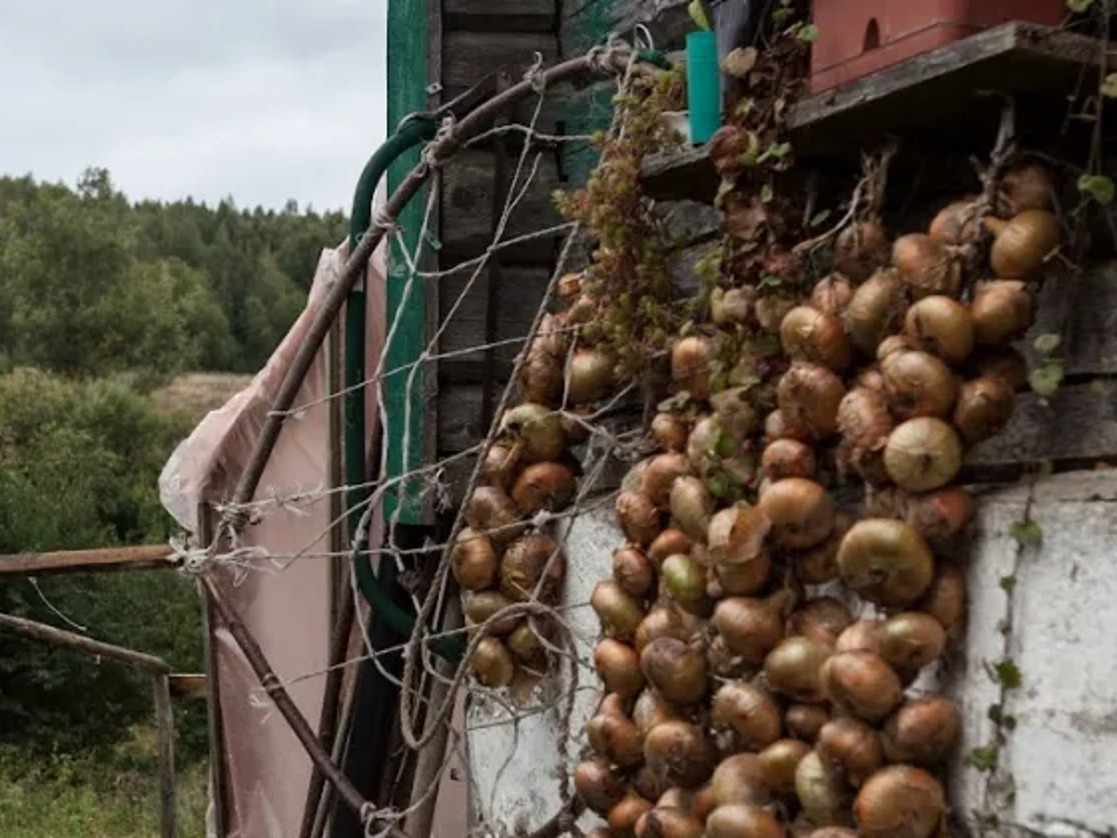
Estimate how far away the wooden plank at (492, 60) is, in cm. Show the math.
Endpoints: (441, 56), (559, 56)
Physical size: about 26.7 cm
Size in pixels = 559 - 441 = 118 px
Focal length: about 1930 px
Depth = focal length * physical size / size in pixels = 1930 * 26.7 / 118 = 436.7 cm
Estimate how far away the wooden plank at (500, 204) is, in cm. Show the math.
Endpoints: (438, 219), (563, 219)
Physical size: about 28.3 cm
Size in pixels = 563 - 438 = 125 px
Depth = focal length * physical size / size in pixels = 1930 * 28.3 / 125 = 437.0 cm
